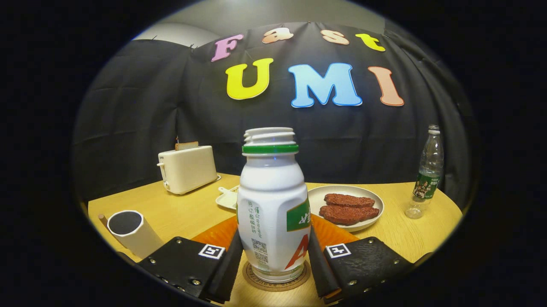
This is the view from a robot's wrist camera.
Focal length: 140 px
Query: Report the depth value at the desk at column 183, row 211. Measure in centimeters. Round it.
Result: about 27 centimeters
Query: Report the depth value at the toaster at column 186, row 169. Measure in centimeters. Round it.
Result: about 39 centimeters
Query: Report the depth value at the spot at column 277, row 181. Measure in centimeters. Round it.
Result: about 8 centimeters
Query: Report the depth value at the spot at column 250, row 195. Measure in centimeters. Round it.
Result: about 8 centimeters
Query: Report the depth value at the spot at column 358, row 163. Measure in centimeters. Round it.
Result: about 53 centimeters
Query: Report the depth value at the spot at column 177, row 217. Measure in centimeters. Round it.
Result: about 24 centimeters
